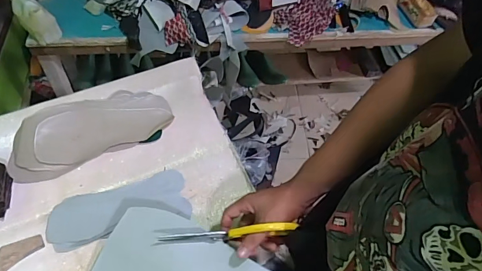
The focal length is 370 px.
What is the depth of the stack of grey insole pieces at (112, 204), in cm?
68.6
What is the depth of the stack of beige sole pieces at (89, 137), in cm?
74.5
